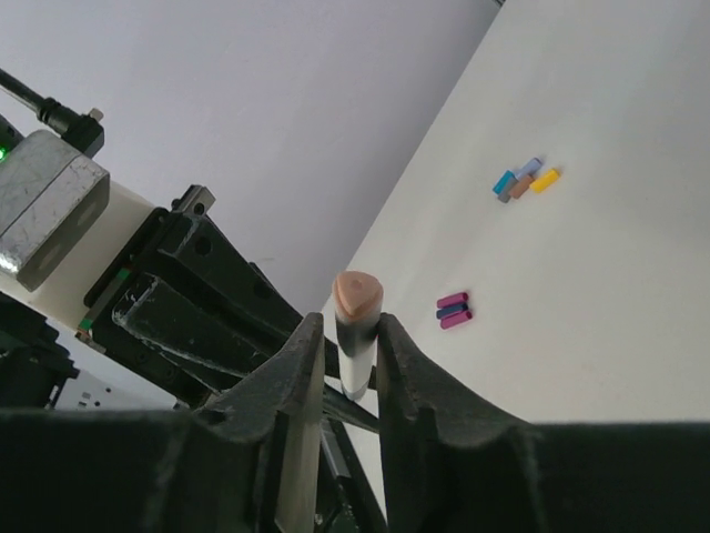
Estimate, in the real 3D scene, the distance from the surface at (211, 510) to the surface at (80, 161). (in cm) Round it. 15 cm.
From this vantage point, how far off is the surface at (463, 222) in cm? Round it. 61 cm.
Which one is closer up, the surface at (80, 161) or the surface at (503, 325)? The surface at (80, 161).
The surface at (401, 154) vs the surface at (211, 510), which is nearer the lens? The surface at (211, 510).
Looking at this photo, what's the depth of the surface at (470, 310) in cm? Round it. 54 cm.
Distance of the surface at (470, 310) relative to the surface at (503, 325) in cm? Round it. 6 cm.
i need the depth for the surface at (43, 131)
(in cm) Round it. 15 cm.
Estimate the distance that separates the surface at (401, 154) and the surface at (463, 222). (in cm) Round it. 29 cm.
